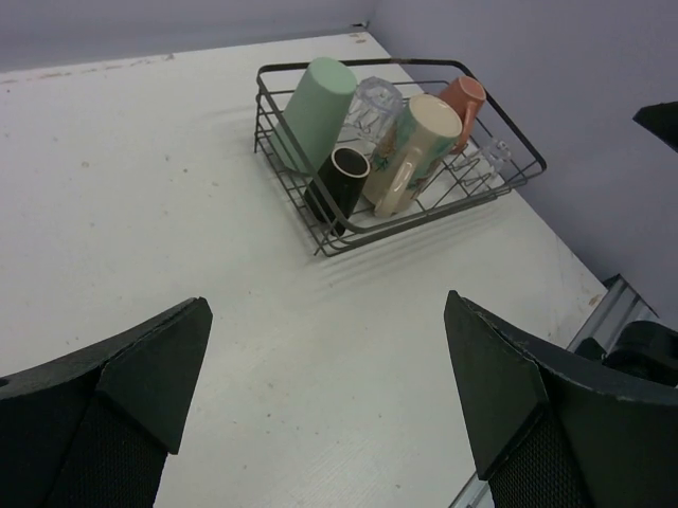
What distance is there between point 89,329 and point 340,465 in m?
0.27

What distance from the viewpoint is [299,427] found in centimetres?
41.1

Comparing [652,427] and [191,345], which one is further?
[191,345]

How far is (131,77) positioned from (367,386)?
0.51m

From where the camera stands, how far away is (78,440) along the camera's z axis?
78 mm

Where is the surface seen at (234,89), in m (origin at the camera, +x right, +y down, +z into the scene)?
(-0.168, -0.254, 0.620)

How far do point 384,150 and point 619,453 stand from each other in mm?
497

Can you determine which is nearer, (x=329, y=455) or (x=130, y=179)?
(x=329, y=455)

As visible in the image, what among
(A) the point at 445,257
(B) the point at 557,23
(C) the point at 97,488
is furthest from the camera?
(B) the point at 557,23

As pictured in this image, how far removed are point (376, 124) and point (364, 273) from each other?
205 millimetres

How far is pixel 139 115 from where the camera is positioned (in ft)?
1.73

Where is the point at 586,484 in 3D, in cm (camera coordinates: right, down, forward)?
(4.1, 3.9, 6.9)

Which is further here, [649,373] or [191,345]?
[649,373]

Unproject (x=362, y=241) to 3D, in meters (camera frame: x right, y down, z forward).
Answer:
(0.023, -0.021, 0.559)

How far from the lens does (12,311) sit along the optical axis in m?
0.36

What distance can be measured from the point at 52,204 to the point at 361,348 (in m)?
0.37

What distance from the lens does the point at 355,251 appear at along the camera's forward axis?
55.3cm

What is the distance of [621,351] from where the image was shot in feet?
1.54

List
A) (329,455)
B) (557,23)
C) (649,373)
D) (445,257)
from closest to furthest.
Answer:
1. (329,455)
2. (649,373)
3. (445,257)
4. (557,23)

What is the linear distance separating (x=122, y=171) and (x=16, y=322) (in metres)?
0.20

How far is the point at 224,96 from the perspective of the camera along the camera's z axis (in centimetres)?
60.4

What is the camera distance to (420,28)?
84.2 cm

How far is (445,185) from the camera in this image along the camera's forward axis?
69.3cm
